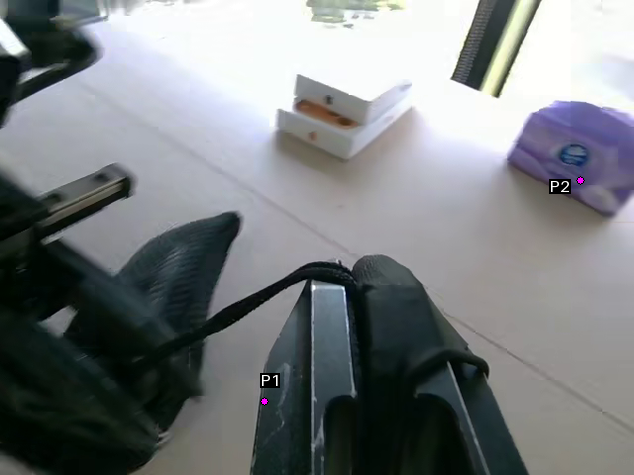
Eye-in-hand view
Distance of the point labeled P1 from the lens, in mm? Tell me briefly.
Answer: 61 millimetres from the camera.
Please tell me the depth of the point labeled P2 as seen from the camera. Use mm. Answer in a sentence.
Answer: It's about 362 millimetres away.
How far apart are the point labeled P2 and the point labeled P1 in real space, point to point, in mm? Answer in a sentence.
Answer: The distance is about 404 millimetres.
